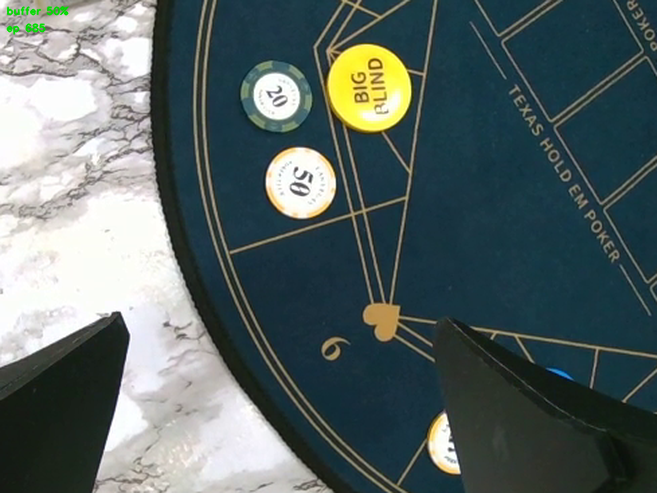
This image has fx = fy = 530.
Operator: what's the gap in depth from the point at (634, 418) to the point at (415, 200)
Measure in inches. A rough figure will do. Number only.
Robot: 9
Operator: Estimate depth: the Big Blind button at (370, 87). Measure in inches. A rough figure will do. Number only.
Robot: 12
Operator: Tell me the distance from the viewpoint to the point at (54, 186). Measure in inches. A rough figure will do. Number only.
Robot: 11
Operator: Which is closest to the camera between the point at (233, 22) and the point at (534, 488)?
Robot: point at (534, 488)
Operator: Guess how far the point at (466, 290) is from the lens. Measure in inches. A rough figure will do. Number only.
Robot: 13
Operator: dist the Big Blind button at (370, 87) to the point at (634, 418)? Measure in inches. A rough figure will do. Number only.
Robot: 10
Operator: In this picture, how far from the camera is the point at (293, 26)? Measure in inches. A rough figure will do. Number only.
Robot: 12
